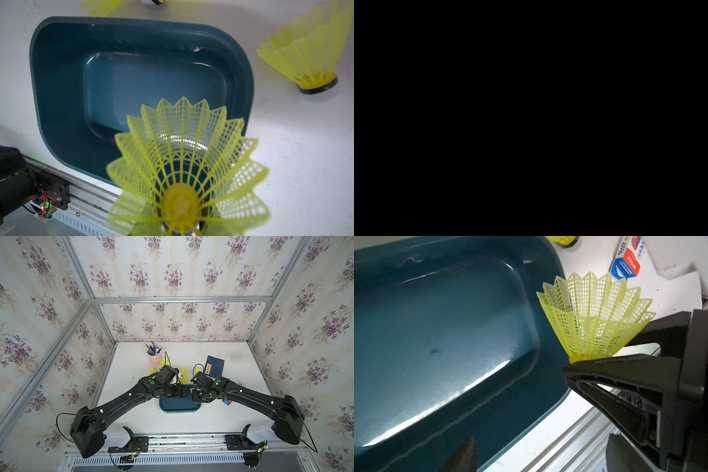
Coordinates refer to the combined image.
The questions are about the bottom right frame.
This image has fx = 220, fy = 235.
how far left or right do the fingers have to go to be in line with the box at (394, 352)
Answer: left 5.1in
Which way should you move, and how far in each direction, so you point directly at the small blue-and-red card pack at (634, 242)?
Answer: right 5.5in, up 1.6in
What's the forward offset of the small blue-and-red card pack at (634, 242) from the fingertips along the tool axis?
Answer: 11.6in
